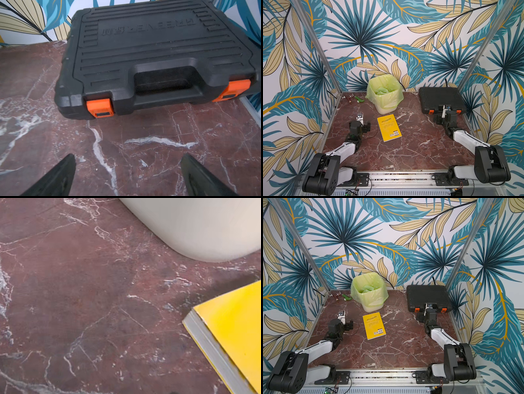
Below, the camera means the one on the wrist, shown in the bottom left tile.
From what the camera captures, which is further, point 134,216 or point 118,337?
point 134,216

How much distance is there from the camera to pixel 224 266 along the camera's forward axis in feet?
0.873

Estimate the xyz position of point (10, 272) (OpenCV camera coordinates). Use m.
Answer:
(-0.107, -0.018, 0.228)

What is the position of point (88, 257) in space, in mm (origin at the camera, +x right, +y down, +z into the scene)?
(-38, -33, 249)

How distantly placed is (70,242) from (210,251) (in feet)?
0.380

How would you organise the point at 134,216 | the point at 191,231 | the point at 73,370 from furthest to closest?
the point at 134,216 > the point at 191,231 > the point at 73,370

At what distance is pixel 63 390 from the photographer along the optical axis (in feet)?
0.632

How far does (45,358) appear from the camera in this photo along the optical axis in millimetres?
200

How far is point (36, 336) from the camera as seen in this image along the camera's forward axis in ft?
0.674

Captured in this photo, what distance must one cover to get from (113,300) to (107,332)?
2.7 centimetres

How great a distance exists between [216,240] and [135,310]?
0.079 m

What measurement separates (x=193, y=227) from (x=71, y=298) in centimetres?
10.9

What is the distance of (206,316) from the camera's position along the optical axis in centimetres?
22.1

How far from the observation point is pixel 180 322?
23.4cm

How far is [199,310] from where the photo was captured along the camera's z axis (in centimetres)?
22.2

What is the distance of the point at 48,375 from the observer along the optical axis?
0.194 meters

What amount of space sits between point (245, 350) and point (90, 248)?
0.132 m

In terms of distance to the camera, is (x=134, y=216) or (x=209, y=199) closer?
(x=209, y=199)

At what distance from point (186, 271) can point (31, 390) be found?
0.156 metres

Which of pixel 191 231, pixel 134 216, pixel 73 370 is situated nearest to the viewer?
pixel 73 370

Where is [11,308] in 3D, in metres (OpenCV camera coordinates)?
(-0.097, 0.012, 0.212)

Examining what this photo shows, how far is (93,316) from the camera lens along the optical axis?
8.76 inches
